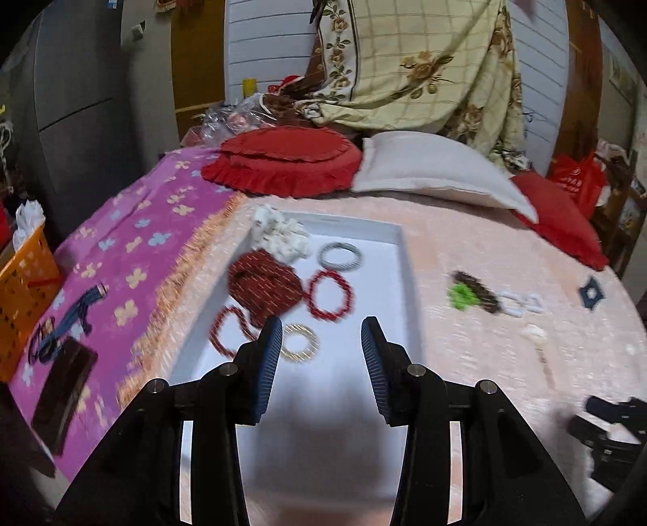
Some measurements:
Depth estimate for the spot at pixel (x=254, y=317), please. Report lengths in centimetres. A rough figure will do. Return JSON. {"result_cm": 24}
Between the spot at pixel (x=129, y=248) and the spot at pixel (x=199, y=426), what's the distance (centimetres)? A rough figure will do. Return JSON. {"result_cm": 42}
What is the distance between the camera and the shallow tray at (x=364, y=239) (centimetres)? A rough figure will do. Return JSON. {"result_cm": 36}
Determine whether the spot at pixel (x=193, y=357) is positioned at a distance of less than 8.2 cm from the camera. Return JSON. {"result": false}
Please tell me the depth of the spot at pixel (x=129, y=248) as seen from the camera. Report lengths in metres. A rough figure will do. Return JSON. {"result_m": 0.34}
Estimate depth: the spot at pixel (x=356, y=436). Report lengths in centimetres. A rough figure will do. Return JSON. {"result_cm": 17}
